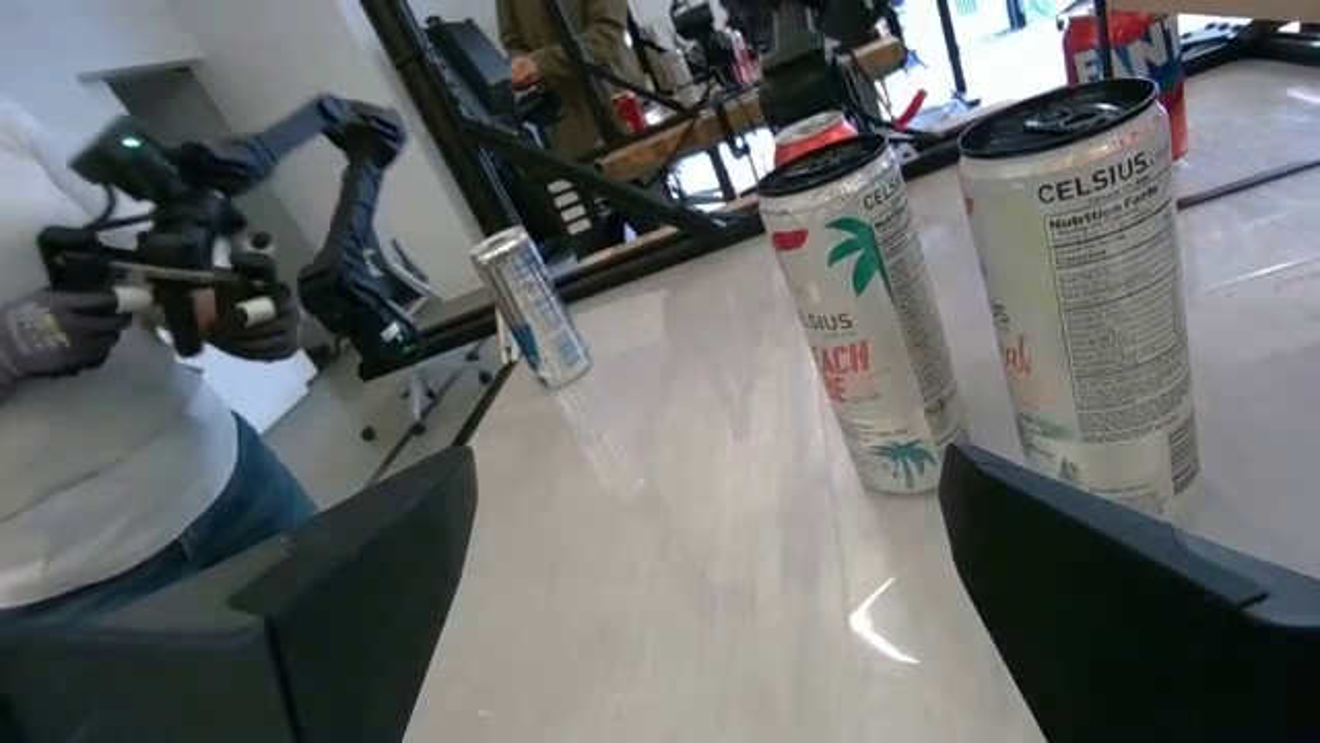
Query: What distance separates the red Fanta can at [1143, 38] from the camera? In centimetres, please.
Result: 44.7
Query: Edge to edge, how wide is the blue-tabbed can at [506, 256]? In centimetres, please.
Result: 5.1
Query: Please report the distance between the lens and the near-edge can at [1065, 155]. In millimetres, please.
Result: 197
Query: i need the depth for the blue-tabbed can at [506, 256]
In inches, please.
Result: 22.4
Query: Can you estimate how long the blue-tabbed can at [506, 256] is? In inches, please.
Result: 5.8
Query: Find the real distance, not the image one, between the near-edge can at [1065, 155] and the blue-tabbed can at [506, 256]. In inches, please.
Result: 17.7
